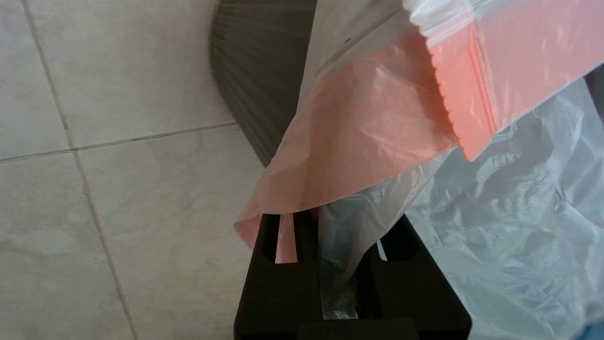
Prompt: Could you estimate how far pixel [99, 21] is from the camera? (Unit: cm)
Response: It's roughly 28.5 cm from the lens.

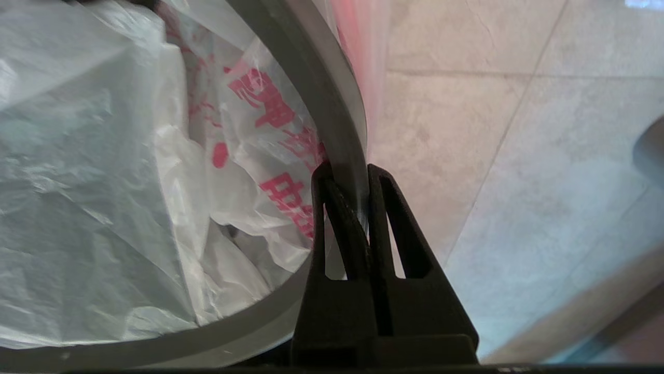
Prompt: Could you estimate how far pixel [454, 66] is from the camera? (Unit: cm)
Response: It's roughly 37.9 cm from the lens.

